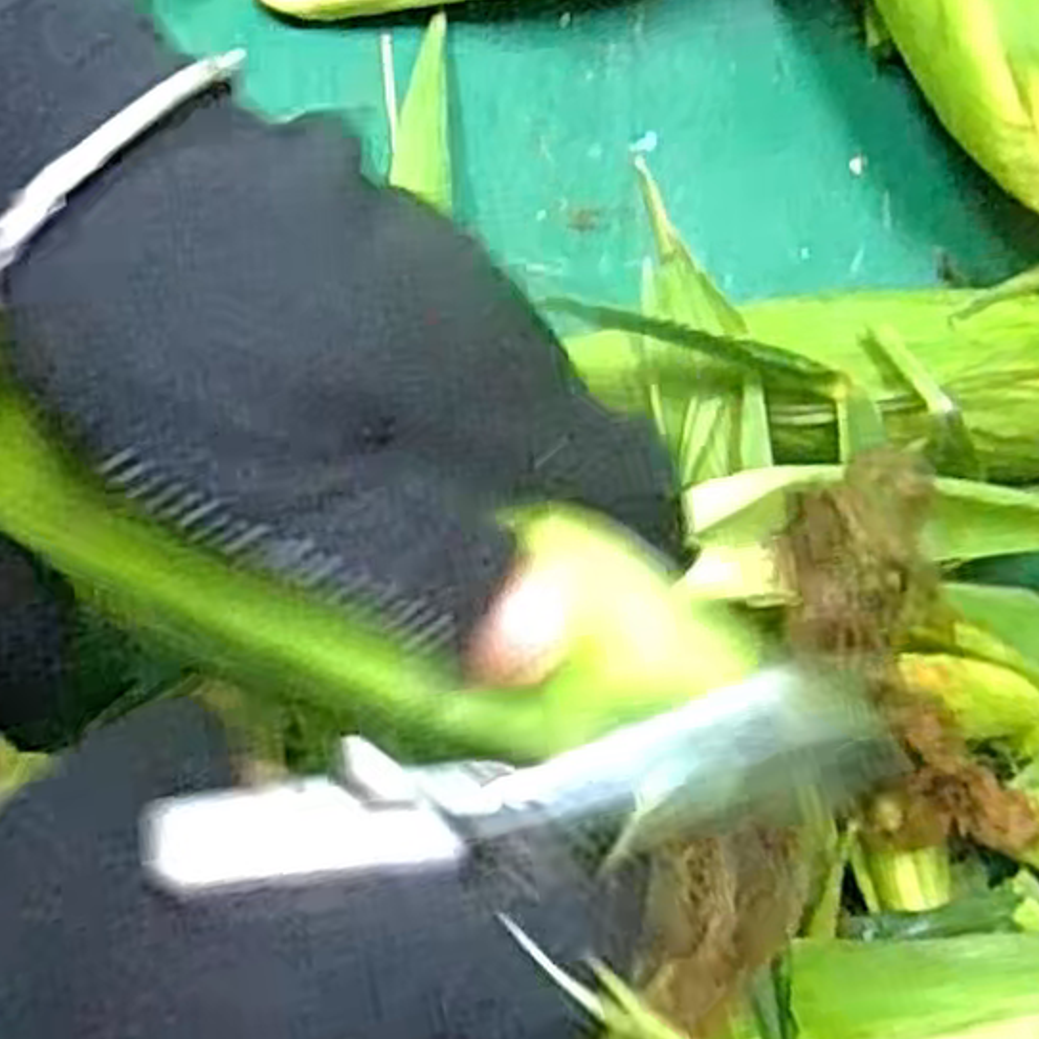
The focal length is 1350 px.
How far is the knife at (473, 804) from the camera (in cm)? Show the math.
Edges: (144, 855), (885, 730)
Real size across the line of sight ≈ 11.8 cm
Size in the image = √((885 − 144)² + (855 − 730)²) = 751 px
Distance = focal length × real size ÷ size in the image = 1350 × 11.8 ÷ 751 = 21.2 cm
